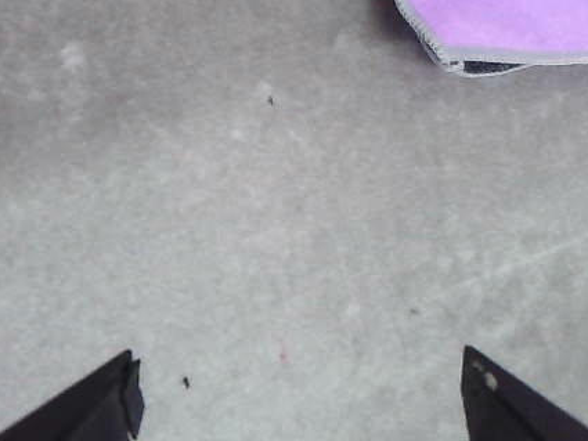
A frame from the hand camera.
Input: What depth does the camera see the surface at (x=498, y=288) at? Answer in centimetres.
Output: 32.3 cm, roughly.
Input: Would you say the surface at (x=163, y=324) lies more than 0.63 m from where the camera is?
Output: no
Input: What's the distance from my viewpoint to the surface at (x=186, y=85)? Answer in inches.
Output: Its depth is about 10.2 in.
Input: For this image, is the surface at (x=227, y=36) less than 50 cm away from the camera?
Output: yes
